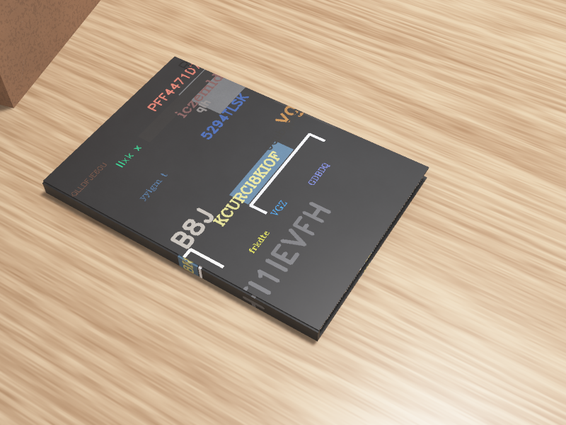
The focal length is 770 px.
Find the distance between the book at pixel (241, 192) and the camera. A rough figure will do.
Roughly 44 centimetres.

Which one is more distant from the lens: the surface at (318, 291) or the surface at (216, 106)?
The surface at (216, 106).

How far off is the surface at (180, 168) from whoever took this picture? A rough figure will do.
Roughly 45 centimetres.

